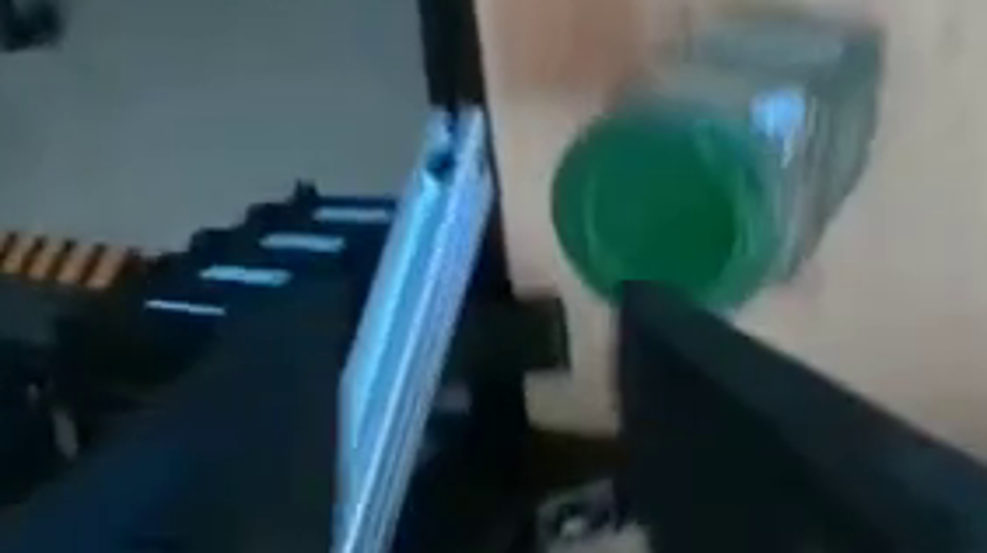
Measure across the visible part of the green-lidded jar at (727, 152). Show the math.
Actual size ~ 4.9 cm
Edges: (653, 75), (815, 245)
Apparent size = sqrt((815 - 653)**2 + (245 - 75)**2) = 235 px
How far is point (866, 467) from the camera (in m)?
0.068
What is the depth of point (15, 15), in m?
1.623
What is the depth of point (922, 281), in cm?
29.9
